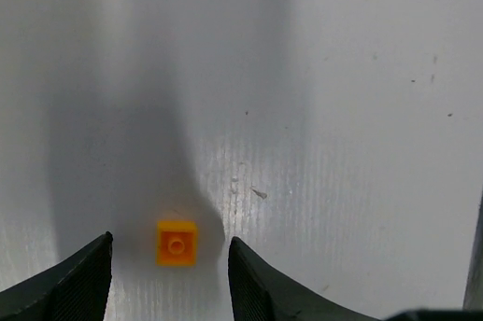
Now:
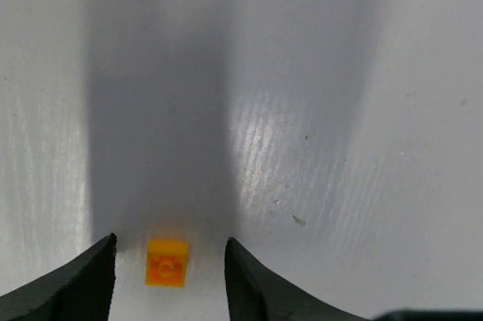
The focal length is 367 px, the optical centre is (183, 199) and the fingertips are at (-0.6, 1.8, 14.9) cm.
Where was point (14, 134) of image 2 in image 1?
out of view
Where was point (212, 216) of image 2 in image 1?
[178, 204]
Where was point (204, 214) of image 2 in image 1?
[169, 203]
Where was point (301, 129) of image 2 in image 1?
[241, 108]
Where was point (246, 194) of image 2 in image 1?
[204, 177]
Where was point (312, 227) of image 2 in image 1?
[273, 198]
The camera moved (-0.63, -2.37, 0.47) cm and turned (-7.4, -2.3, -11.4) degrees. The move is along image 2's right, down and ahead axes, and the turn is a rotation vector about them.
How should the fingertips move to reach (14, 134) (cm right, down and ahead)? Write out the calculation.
In image 1: out of view, so can't triangulate
Depth ~ 13.3 cm
Right of the camera = (x - centre x) * depth / focal length = (14 - 183) * 13.3 / 367 = -6.1 cm
Down from the camera = (y - centre y) * depth / focal length = (134 - 199) * 13.3 / 367 = -2.4 cm
Offset = (right, down, depth) - fingertips = (-6.1, -2.4, 13.3) - (-0.6, 1.8, 14.9) = (-5.5, -4.2, -1.6) cm
Between the fingers? no
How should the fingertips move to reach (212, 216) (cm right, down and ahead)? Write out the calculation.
In image 1: (178, 204)
Lens distortion: small
Without the rotation = (178, 204) rotated by (7.4, 2.3, 11.4) degrees = (197, 157)
Parallax in y = 157 - 216 = -59 px
Pixels from centre = 157 - 199 = -42 px
Depth = (focal length * move down - pixels from centre * move ahead) / parallax = (367 * (-2.37) - (-42) * 0.47) / (-59) = (-869.79 - (-19.74)) / (-59) = -850.05 / (-59) = 14.4 cm
Right of the camera = (x - centre x) * depth / focal length = (212 - 183) * 14.4 / 367 = 1.1 cm
Down from the camera = (y - centre y) * depth / focal length = (216 - 199) * 14.4 / 367 = 0.7 cm
Offset = (right, down, depth) - fingertips = (1.1, 0.7, 14.4) - (-0.6, 1.8, 14.9) = (1.7, -1.1, -0.5) cm
Between the fingers? maybe
